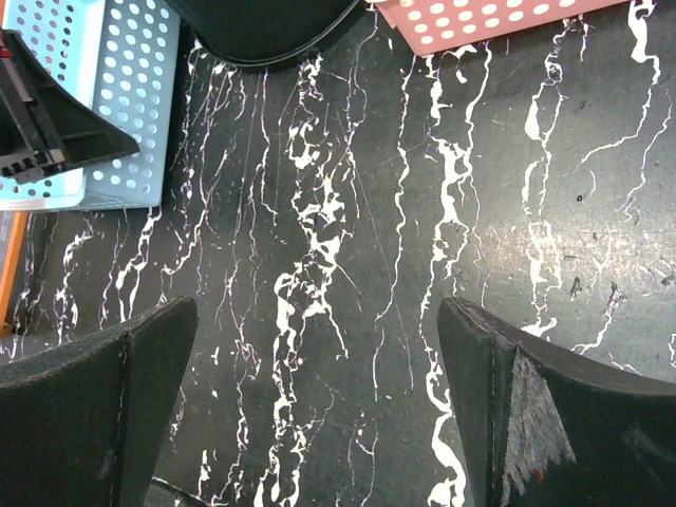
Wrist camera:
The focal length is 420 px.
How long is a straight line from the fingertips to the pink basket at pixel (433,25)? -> Something like 229 millimeters.
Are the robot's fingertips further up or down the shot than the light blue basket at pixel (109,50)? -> The robot's fingertips are further down in the shot.
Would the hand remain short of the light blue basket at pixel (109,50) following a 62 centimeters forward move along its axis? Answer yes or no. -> No
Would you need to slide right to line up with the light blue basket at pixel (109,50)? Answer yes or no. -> No
